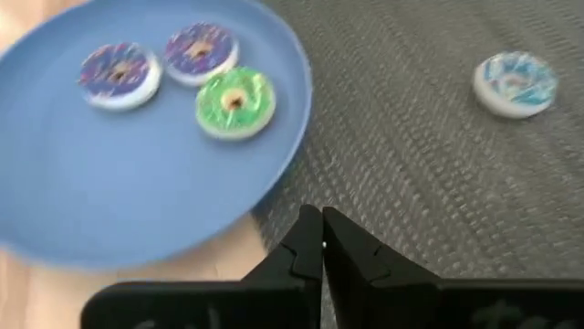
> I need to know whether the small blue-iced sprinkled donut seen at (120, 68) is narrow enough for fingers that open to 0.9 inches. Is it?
No.
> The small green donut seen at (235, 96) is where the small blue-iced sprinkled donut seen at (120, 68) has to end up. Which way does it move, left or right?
Right.
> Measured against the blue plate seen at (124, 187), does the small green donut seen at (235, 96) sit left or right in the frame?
Right.
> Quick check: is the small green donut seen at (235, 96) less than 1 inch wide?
No.
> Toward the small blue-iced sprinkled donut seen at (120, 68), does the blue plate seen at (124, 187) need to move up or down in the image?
Up.
